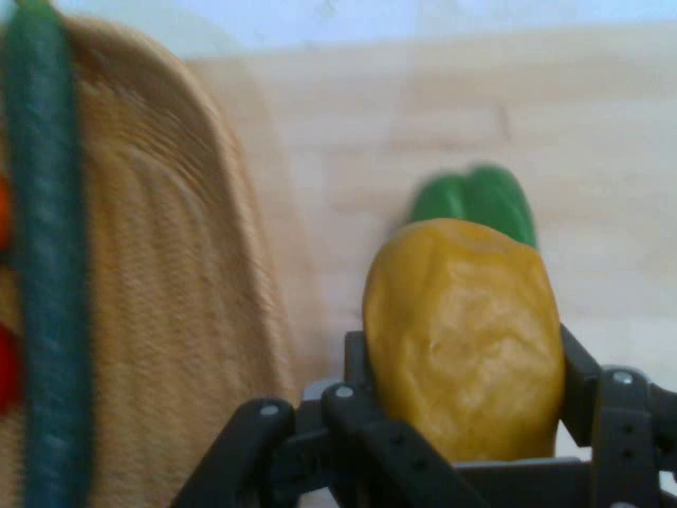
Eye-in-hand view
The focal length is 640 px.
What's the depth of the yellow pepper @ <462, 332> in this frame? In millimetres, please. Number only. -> 151
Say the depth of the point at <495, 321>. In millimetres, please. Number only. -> 153
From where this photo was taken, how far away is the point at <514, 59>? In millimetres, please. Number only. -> 373
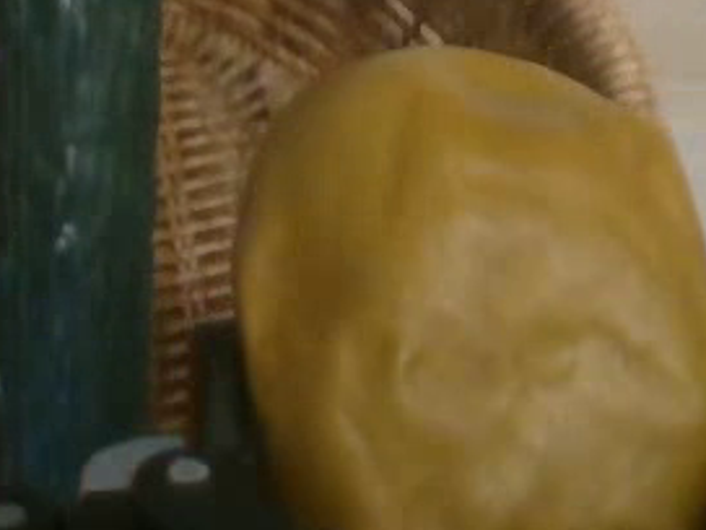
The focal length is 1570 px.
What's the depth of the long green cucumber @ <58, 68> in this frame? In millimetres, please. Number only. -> 283
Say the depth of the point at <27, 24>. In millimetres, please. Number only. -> 283
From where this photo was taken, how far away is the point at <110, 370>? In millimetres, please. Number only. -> 286
